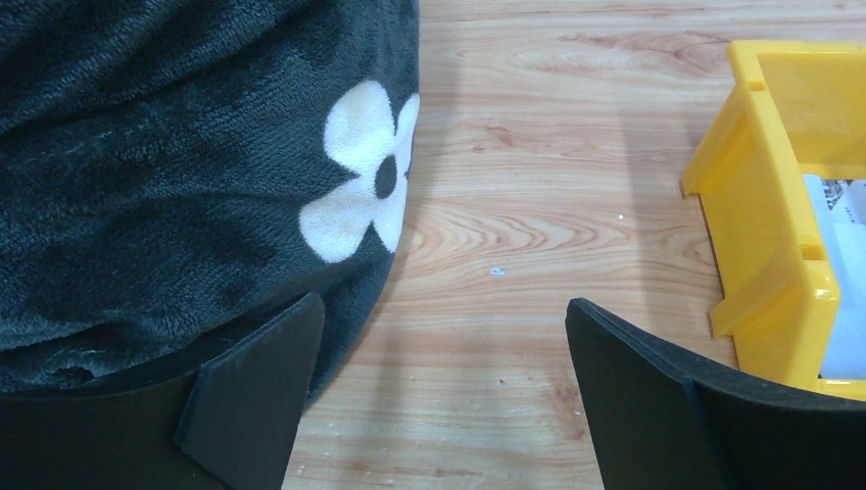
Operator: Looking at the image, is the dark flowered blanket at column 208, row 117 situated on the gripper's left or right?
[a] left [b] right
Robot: [a] left
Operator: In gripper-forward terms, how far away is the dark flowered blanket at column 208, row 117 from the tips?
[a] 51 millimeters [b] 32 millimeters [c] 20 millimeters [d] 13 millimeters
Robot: [b] 32 millimeters
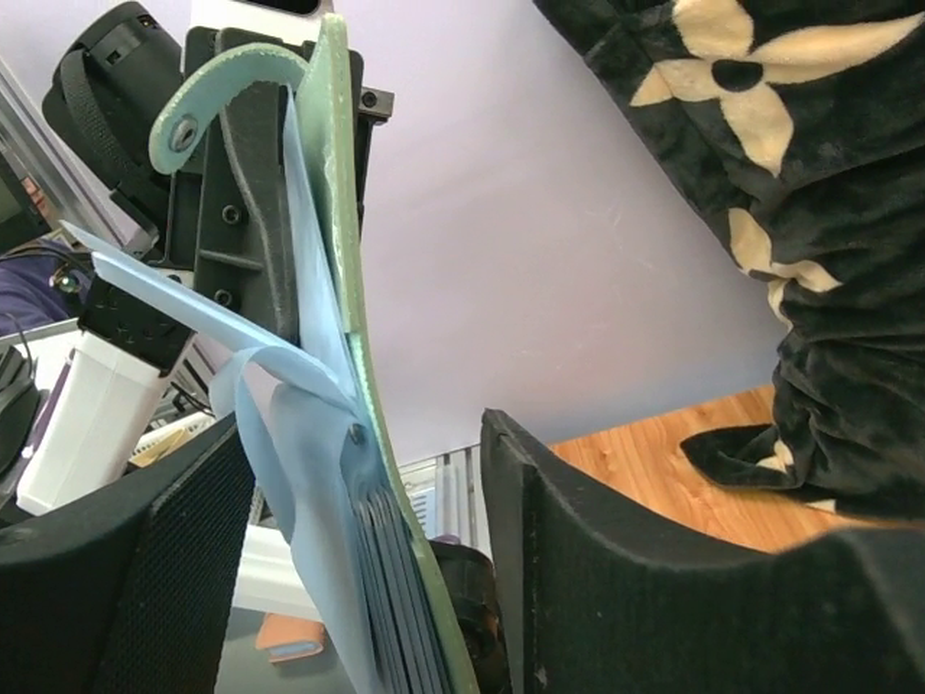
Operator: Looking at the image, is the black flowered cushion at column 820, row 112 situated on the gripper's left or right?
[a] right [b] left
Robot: [a] right
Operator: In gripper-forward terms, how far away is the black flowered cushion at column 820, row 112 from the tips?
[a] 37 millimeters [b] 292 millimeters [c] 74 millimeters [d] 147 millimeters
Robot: [b] 292 millimeters
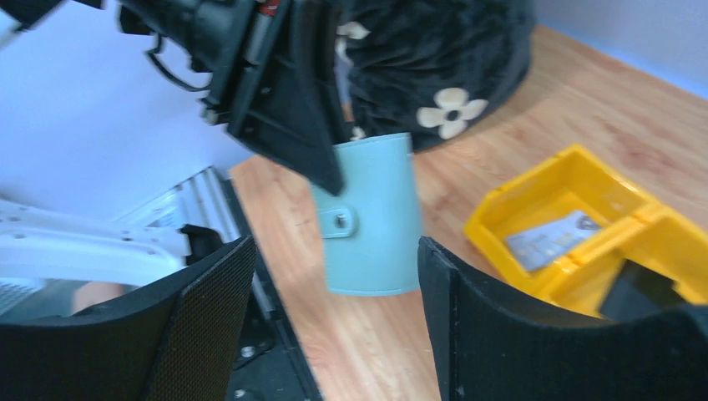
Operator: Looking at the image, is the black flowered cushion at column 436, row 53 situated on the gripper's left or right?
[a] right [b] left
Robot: [a] right
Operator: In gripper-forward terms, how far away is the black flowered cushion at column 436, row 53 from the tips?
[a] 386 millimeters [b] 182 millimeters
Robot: [a] 386 millimeters
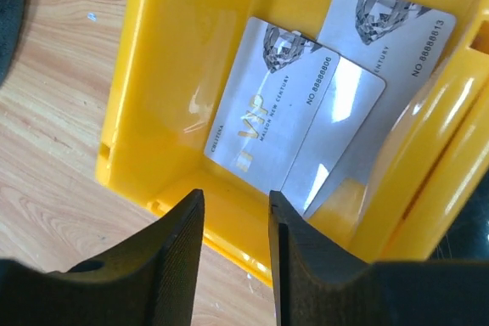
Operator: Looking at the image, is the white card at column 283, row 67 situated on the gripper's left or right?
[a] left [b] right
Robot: [b] right
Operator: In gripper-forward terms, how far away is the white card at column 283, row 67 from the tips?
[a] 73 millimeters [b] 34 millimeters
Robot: [a] 73 millimeters
